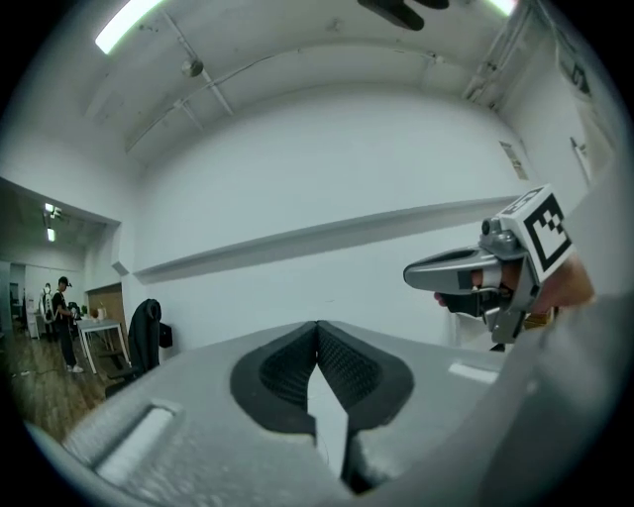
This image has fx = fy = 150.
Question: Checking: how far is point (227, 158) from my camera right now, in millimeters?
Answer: 1143 millimeters

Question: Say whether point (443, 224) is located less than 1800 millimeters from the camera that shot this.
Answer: Yes

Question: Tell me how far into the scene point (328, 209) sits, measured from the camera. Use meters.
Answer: 0.955 meters

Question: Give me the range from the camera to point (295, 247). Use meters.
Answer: 1.112 meters

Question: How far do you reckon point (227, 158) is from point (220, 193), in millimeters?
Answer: 377 millimeters

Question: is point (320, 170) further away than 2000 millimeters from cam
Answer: No

